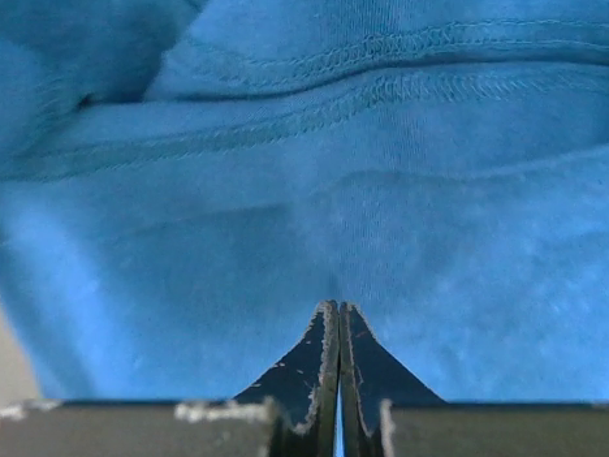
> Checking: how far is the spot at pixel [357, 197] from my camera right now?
14.7 centimeters.
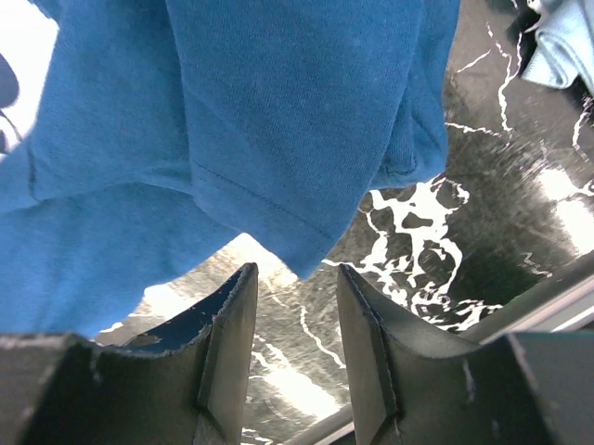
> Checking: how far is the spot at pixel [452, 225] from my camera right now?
19.6 centimeters.
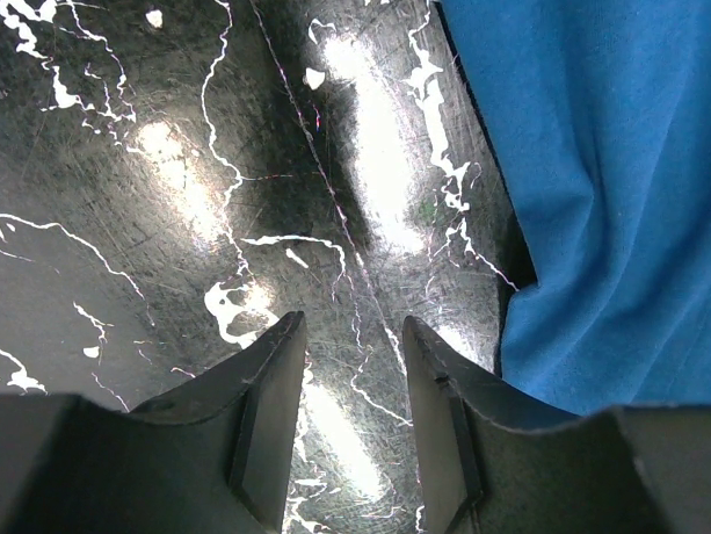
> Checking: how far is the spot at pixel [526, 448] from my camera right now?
4.5 centimeters.
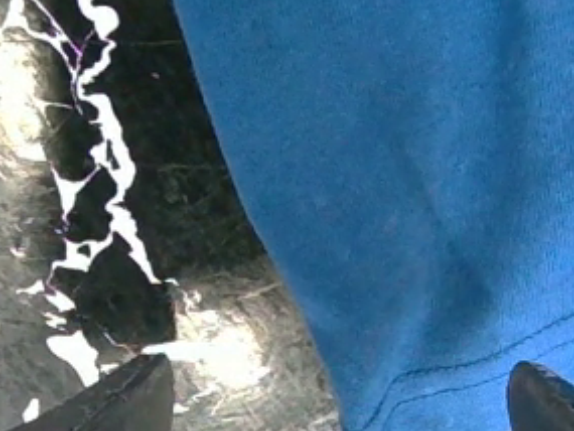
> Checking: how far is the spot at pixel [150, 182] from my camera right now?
14.7 centimeters.
